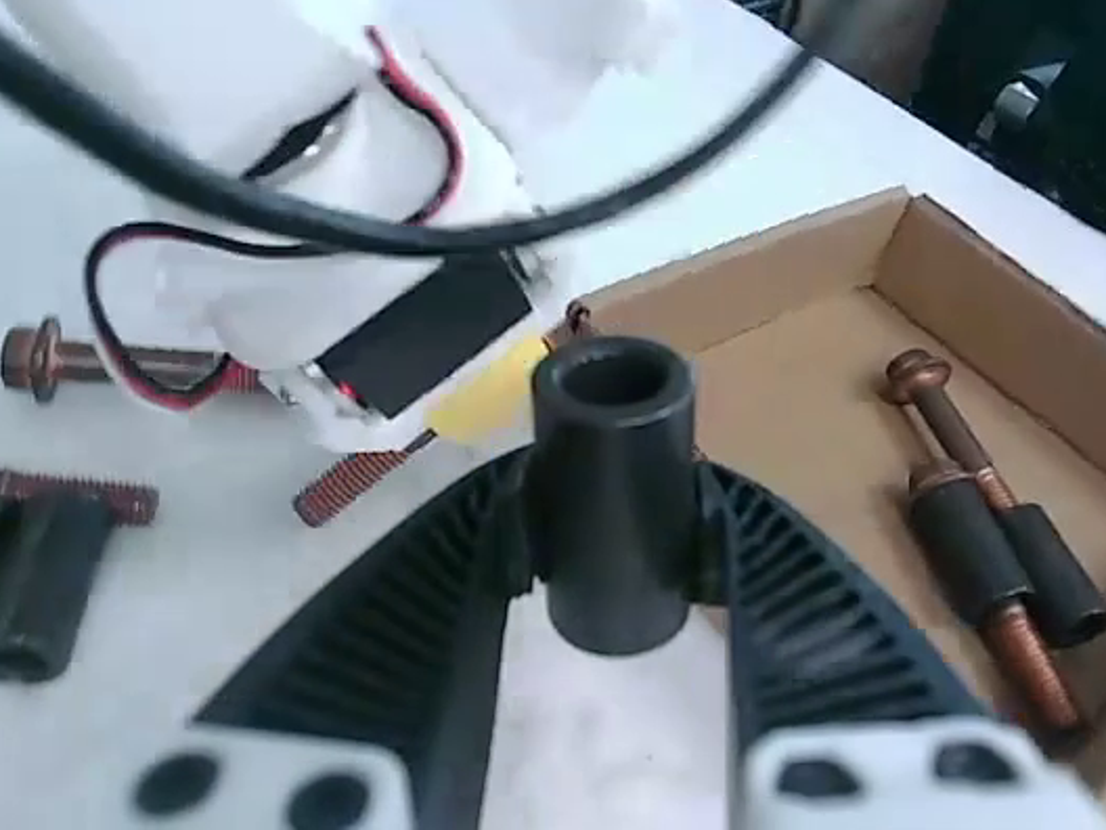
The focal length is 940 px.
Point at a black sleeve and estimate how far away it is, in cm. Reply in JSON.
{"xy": [618, 432], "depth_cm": 10.9}
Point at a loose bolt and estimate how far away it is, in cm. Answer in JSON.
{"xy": [80, 361], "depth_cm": 22.3}
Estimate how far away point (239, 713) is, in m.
0.082
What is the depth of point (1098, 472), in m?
0.302
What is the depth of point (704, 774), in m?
0.207
